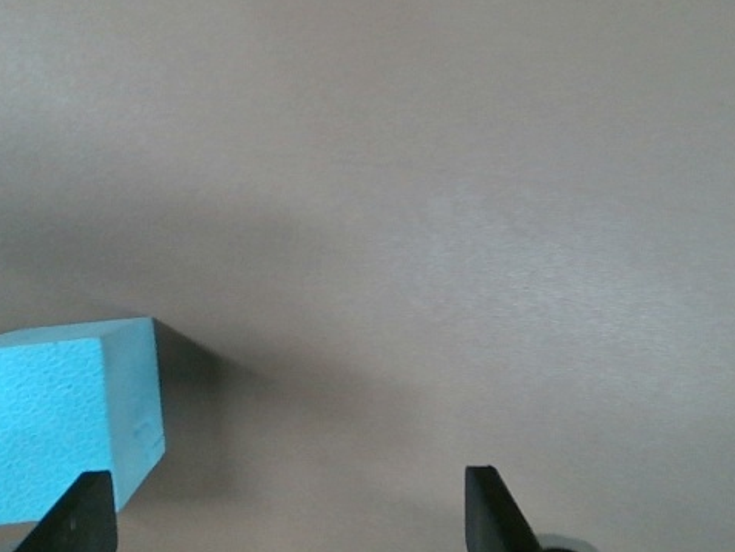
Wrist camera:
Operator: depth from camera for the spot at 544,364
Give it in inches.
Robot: 10.2 in
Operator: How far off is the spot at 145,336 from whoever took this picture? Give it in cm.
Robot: 23.8 cm
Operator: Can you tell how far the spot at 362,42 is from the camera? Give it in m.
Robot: 0.250 m
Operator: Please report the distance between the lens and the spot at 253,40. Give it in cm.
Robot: 24.7 cm
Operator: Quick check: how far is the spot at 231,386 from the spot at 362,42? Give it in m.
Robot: 0.156 m
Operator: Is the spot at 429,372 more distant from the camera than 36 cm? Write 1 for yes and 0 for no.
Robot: 0
